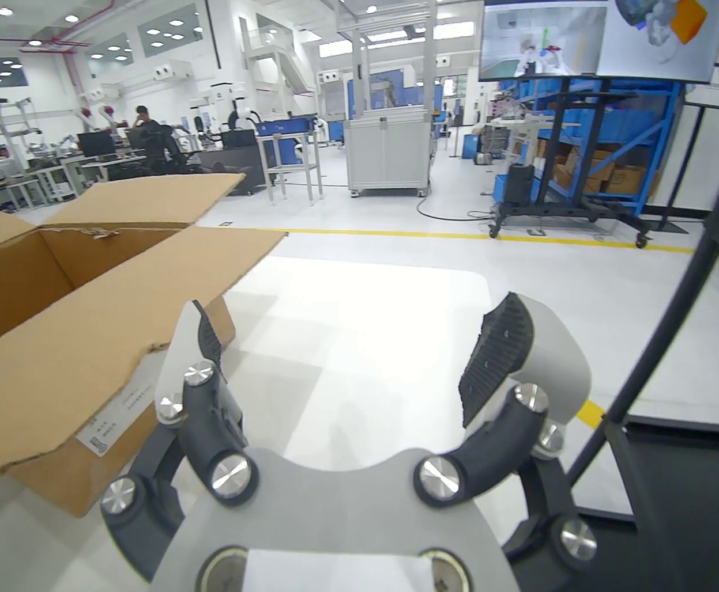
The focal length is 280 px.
Q1. Find the distance between the white sticker at (112,418) and the spot at (252,178). Measure in m. Just the number.
A1. 3.95

Q2. How far does the camera sit from the white sticker at (112,418) in m? Just the number.
A2. 0.21

Q3. Say how far the spot at (535,59) is from the spot at (632,221). Measure in m. Just the number.
A3. 1.30

Q4. Depth ordering question: the spot at (517,208) in front of the spot at (535,59) relative to the camera? Return a boolean.
A4. False

Q5. How far does the camera sit from the spot at (252,178) in m? Just the number.
A5. 3.57

Q6. What's the depth to the spot at (393,23) in m? Just the number.
A6. 2.49

Q7. From the camera's point of view, is the spot at (320,321) more than 0.97 m away? Return a boolean.
A7. False

Q8. The spot at (632,221) is it farther from camera than the spot at (611,412)? Return a boolean.
A8. True

